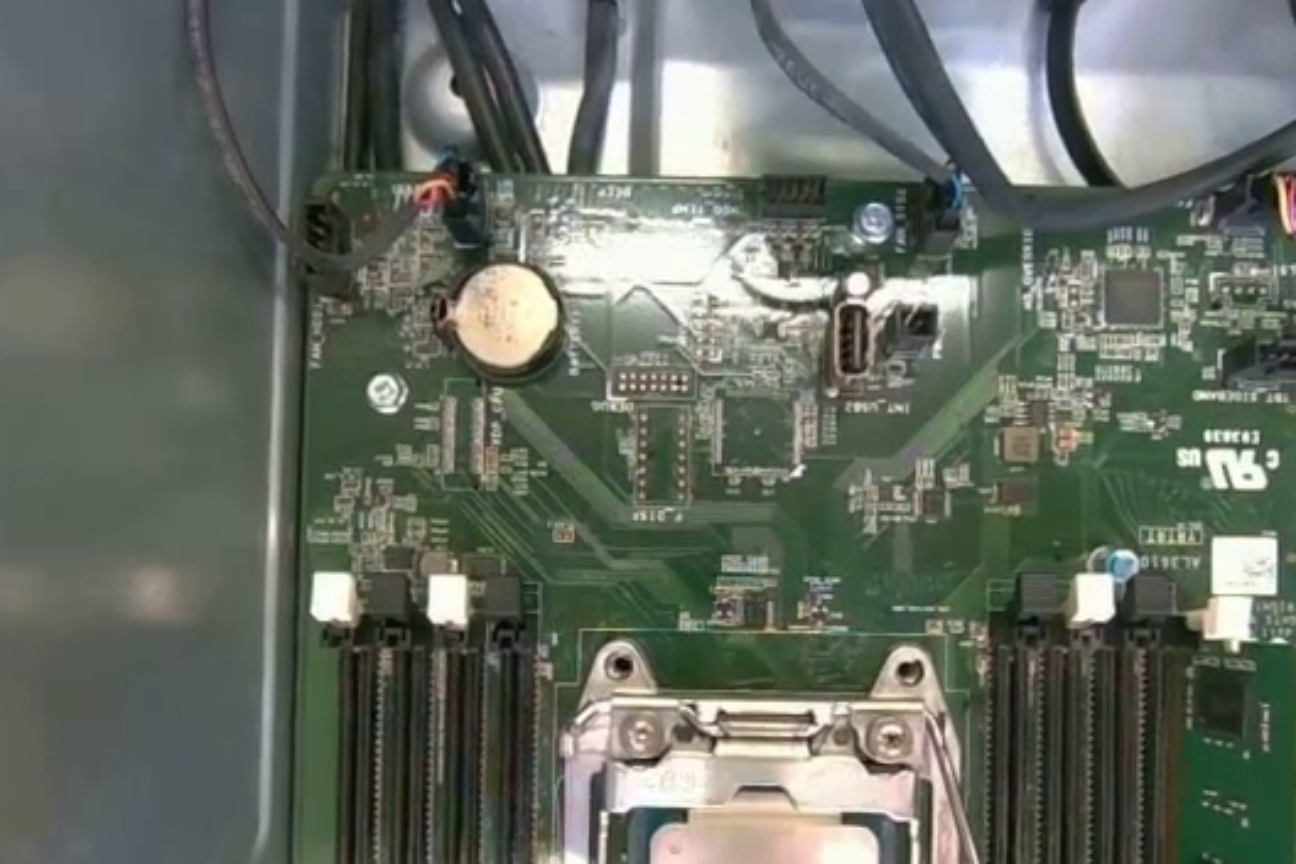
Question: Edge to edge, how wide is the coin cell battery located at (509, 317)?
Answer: Roughly 2.4 centimeters

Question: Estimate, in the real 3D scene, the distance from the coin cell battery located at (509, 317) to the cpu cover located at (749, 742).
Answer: Roughly 9.2 centimeters

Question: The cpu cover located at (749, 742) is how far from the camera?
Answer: Roughly 18.2 centimeters

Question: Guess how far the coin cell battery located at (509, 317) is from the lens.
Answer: Roughly 18.4 centimeters

